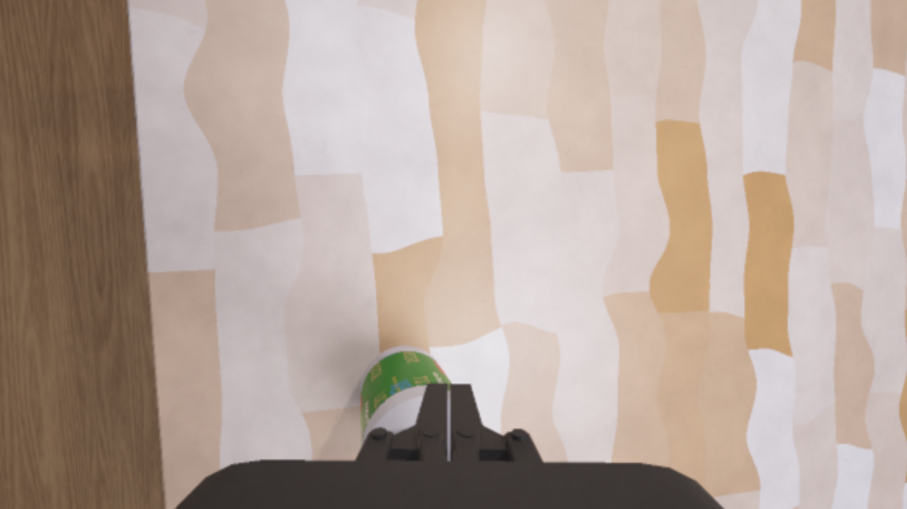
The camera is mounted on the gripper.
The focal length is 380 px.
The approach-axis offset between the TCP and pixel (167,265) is 101 mm.
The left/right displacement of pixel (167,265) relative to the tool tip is 188 mm to the left.
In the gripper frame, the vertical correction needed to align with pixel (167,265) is 43 mm up.
